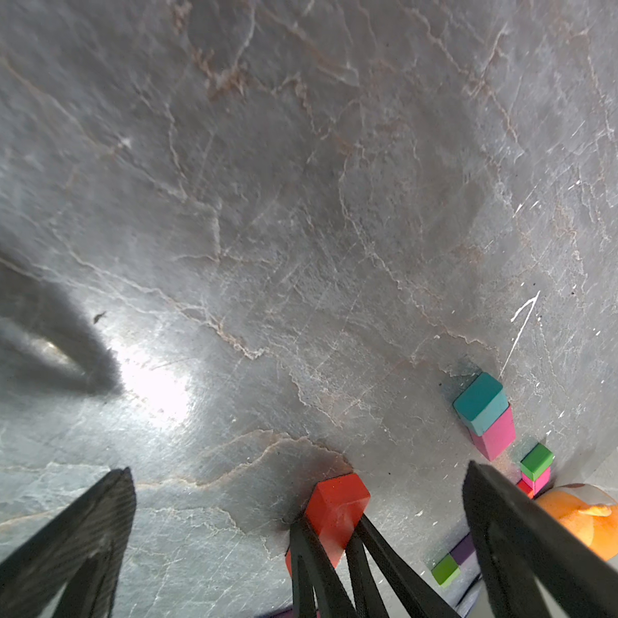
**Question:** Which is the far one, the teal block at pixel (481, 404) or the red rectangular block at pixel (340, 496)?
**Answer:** the teal block

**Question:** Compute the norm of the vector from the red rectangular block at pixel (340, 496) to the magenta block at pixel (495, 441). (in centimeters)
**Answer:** 13.7 cm

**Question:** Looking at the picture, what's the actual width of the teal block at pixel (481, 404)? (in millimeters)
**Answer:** 31 mm

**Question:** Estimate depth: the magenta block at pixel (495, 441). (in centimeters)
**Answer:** 24.8 cm

